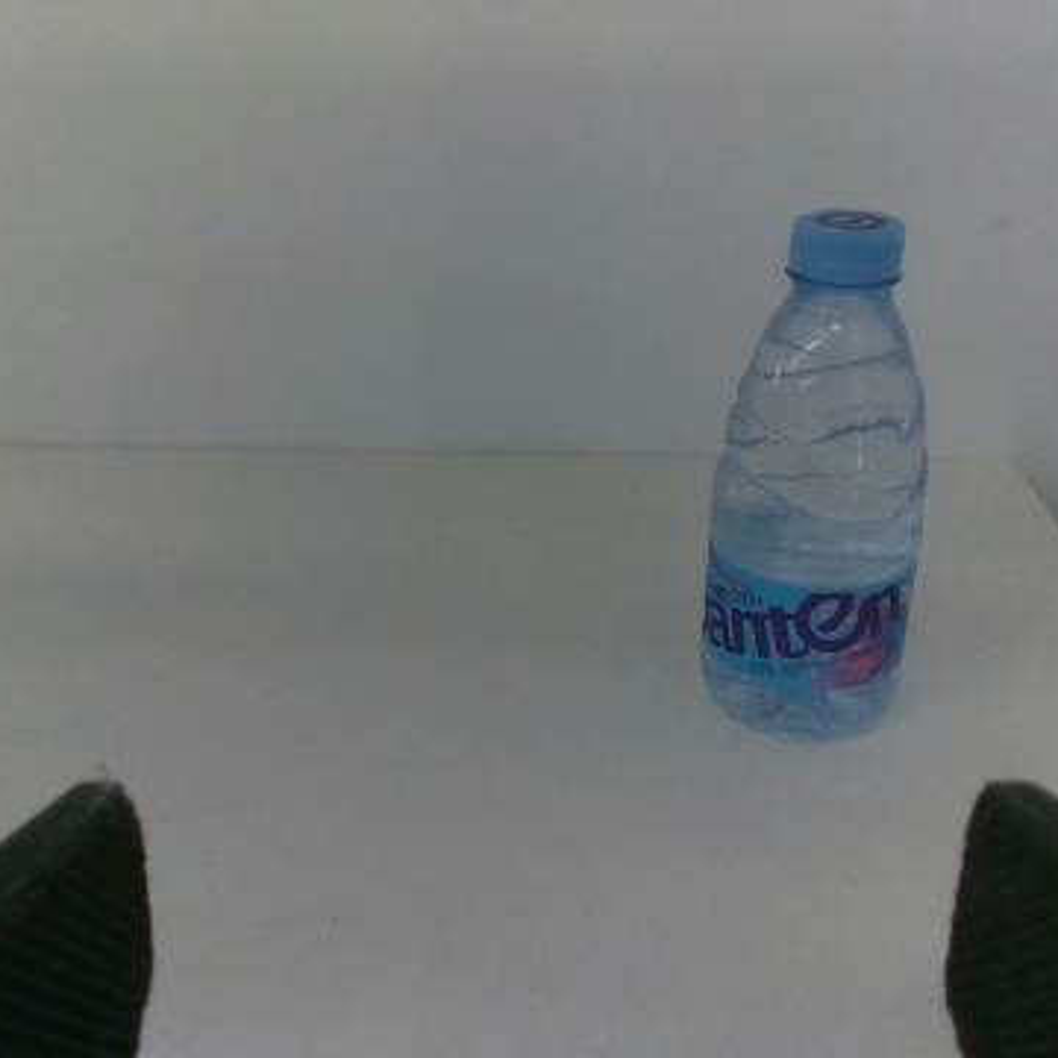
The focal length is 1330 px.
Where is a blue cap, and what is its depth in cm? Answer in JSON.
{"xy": [844, 239], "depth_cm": 37.7}
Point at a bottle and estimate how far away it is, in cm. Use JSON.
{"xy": [818, 489], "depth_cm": 40.5}
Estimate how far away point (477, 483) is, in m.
0.626
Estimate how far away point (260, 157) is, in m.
0.591
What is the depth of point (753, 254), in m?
0.599
